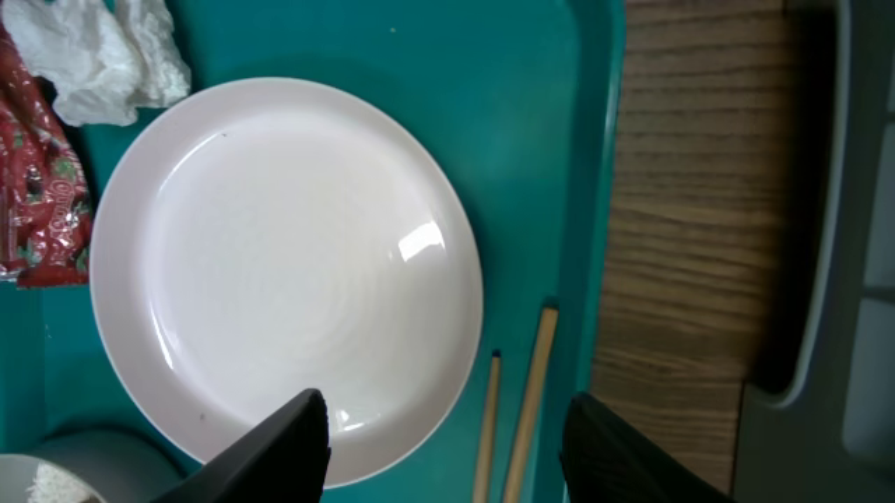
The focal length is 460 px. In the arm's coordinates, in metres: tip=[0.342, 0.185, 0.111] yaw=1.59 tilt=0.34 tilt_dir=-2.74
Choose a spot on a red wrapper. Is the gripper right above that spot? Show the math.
Red wrapper: at (45, 197)
Going straight down, the gripper lands at: (473, 308)
Offset right in the image: about -0.208 m
Offset up in the image: about 0.045 m
Image right, in the arm's axes = (cos(yaw), sin(yaw)) = (cos(1.59), sin(1.59)) = (-0.019, 1.000)
Image up, in the arm's axes = (-sin(yaw), cos(yaw)) = (-1.000, -0.019)
Move = offset right * image right + offset up * image up = -0.208 * (-0.019, 1.000) + 0.045 * (-1.000, -0.019) = (-0.041, -0.209) m
Goal = tip + move = (0.342, 0.185) + (-0.041, -0.209) = (0.301, -0.024) m
Length of the move = sqrt((-0.041)^2 + (-0.209)^2) = 0.213 m
Lined up (within 0.02 m)? 0.213 >= 0.02, so no
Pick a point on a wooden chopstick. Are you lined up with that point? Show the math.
Wooden chopstick: at (548, 315)
Going straight down, the gripper lands at: (473, 308)
Offset right in the image: about 0.032 m
Offset up in the image: about -0.006 m
Image right, in the arm's axes = (cos(yaw), sin(yaw)) = (cos(1.59), sin(1.59)) = (-0.019, 1.000)
Image up, in the arm's axes = (-sin(yaw), cos(yaw)) = (-1.000, -0.019)
Move = offset right * image right + offset up * image up = 0.032 * (-0.019, 1.000) + (-0.006) * (-1.000, -0.019) = (0.005, 0.032) m
Goal = tip + move = (0.342, 0.185) + (0.005, 0.032) = (0.347, 0.217) m
Length of the move = sqrt(0.005^2 + 0.032^2) = 0.032 m
Lined up (within 0.02 m)? 0.032 >= 0.02, so no
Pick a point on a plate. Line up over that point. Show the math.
Plate: at (287, 273)
Going straight down, the gripper lands at: (473, 308)
Offset right in the image: about -0.090 m
Offset up in the image: about 0.010 m
Image right, in the arm's axes = (cos(yaw), sin(yaw)) = (cos(1.59), sin(1.59)) = (-0.019, 1.000)
Image up, in the arm's axes = (-sin(yaw), cos(yaw)) = (-1.000, -0.019)
Move = offset right * image right + offset up * image up = -0.090 * (-0.019, 1.000) + 0.010 * (-1.000, -0.019) = (-0.008, -0.090) m
Goal = tip + move = (0.342, 0.185) + (-0.008, -0.090) = (0.334, 0.095) m
Length of the move = sqrt((-0.008)^2 + (-0.090)^2) = 0.090 m
Lined up before the move (within 0.02 m)? 0.090 >= 0.02, so no
